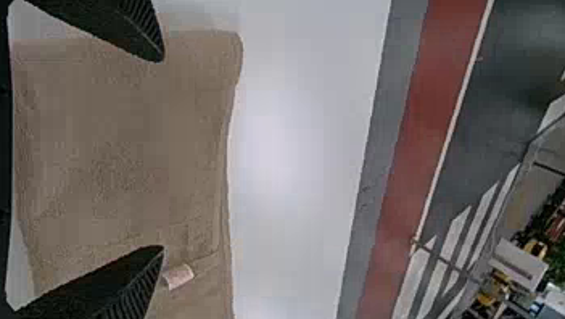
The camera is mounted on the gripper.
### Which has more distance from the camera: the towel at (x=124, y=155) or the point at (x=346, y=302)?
The point at (x=346, y=302).

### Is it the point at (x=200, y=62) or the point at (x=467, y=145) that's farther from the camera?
The point at (x=467, y=145).

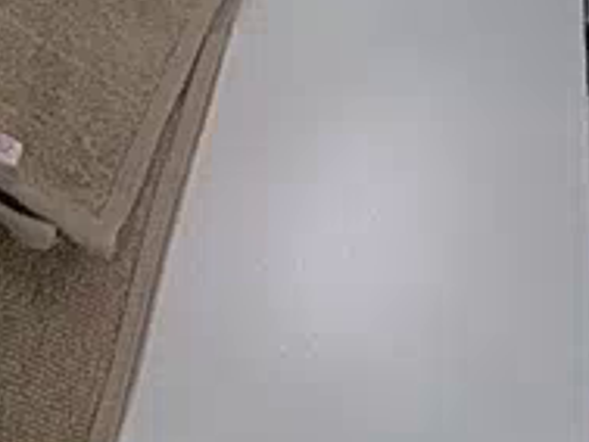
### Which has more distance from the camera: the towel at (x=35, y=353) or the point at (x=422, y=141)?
The point at (x=422, y=141).

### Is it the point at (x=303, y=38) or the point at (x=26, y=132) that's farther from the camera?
The point at (x=303, y=38).

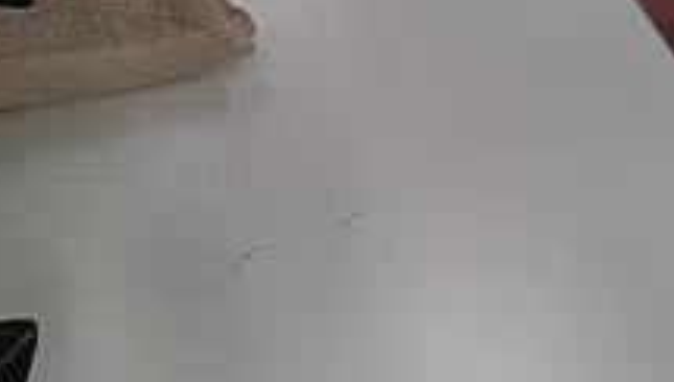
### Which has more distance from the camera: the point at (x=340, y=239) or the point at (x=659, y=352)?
The point at (x=659, y=352).

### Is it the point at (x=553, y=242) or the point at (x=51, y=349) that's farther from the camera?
The point at (x=553, y=242).

